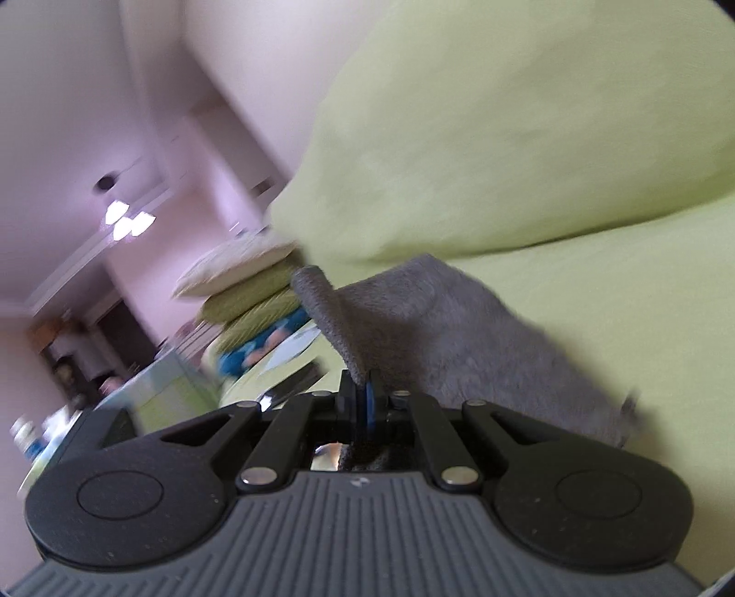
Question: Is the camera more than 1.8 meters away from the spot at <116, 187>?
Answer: Yes

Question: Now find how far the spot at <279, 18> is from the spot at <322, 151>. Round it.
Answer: From the spot at <322, 151> to the spot at <279, 18> it is 0.6 meters.

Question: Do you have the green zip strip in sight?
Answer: No

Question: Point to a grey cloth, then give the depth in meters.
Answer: <437, 321>, 0.2 meters

